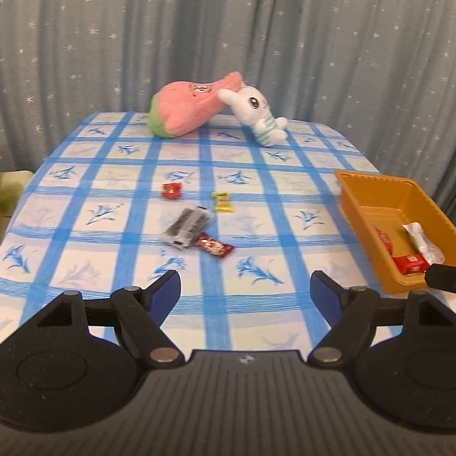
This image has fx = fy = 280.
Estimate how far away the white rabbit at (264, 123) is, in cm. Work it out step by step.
True size ≈ 16.7 cm
Opposite edges: (234, 91), (283, 143)
Size in the image = √((283 - 234)² + (143 - 91)²) = 71 px
Depth = focal length · true size / size in the image = 280 · 16.7 / 71 = 65.9 cm
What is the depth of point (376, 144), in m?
1.079
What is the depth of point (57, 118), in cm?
76.8
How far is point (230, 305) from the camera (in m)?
0.319
